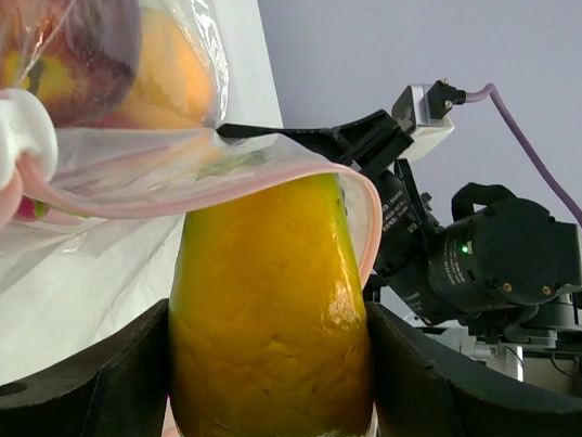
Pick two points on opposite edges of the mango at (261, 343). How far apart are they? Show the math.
Real span ~ 5.4 cm
Endpoints: (171, 358), (365, 327)
Span in pixels = sqrt((365 - 171)**2 + (358 - 327)**2) = 196 px
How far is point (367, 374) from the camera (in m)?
0.116
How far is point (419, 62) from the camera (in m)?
0.629
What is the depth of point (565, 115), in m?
0.616
